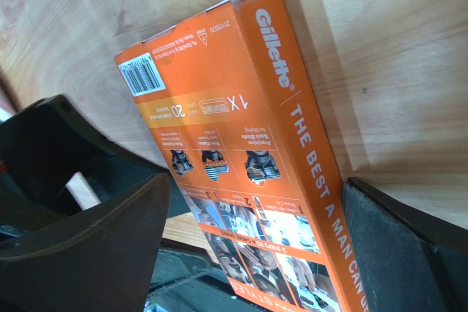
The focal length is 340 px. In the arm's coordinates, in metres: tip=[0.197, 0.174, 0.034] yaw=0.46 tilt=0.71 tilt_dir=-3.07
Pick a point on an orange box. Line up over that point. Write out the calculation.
Orange box: at (215, 76)
Going straight down, the gripper lands at: (257, 181)
Gap right in the picture ≈ -0.018 m
Gap up in the picture ≈ 0.045 m
Picture right, in the arm's axes = (cos(yaw), sin(yaw)) = (cos(0.46), sin(0.46)) = (0.896, 0.444)
Picture up, in the arm's axes = (-sin(yaw), cos(yaw)) = (-0.444, 0.896)
Move = gap right × picture right + gap up × picture up = -0.018 × (0.896, 0.444) + 0.045 × (-0.444, 0.896) = (-0.036, 0.032) m
Goal = tip + move = (0.197, 0.174) + (-0.036, 0.032) = (0.161, 0.206) m
Length of the move = √((-0.036)² + 0.032²) = 0.048 m
Already lined up (within 0.02 m)? 0.048 ≥ 0.02, so no
